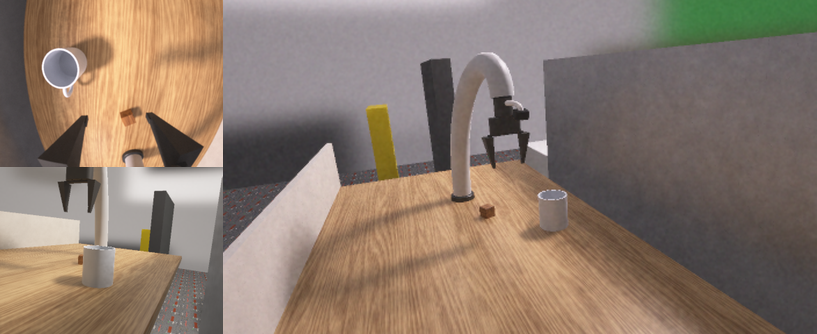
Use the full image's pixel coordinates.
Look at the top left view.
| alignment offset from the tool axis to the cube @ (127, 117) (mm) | right by 45, down by 116 |
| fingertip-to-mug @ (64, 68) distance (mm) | 240 |
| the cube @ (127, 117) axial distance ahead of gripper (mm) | 156 |
